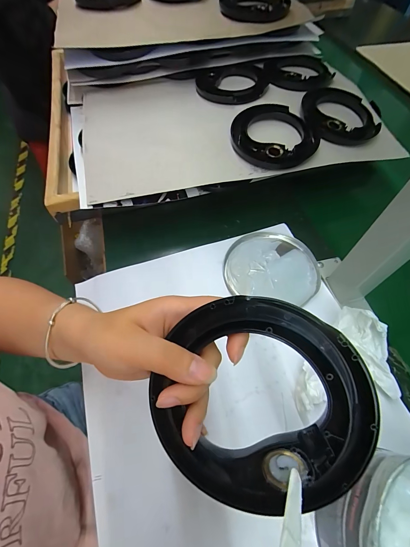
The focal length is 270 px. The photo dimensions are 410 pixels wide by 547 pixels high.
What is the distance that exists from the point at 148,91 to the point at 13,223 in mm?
1294

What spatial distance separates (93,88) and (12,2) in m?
0.491

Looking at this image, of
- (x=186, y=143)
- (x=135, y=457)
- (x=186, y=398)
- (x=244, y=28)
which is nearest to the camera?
(x=186, y=398)

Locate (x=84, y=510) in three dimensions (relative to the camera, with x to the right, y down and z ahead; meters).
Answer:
(-0.133, 0.262, 0.295)

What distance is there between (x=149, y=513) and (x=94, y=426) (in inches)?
3.84

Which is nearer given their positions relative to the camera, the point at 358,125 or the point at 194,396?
the point at 194,396

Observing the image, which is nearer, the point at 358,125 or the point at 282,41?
the point at 358,125

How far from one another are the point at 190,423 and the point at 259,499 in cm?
6.4

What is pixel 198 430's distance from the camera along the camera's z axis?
164 mm

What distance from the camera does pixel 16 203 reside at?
4.920 ft

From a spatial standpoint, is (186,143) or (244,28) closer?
(186,143)

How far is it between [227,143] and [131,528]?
0.480 metres

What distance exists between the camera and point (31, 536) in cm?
19.7

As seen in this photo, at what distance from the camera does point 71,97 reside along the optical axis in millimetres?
515

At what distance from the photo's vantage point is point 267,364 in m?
0.317

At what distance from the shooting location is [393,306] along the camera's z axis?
0.839 m

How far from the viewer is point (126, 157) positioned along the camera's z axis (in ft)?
1.329

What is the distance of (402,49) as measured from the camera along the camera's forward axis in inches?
29.26

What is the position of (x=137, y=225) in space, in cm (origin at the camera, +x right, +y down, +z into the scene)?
(-11.2, -8.0, 44.2)

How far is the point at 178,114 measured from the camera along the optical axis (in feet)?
1.507

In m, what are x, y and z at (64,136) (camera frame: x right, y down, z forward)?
(-0.276, -0.268, 0.521)

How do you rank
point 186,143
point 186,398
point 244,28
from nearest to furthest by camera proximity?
point 186,398 < point 186,143 < point 244,28

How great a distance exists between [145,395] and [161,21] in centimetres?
66.7
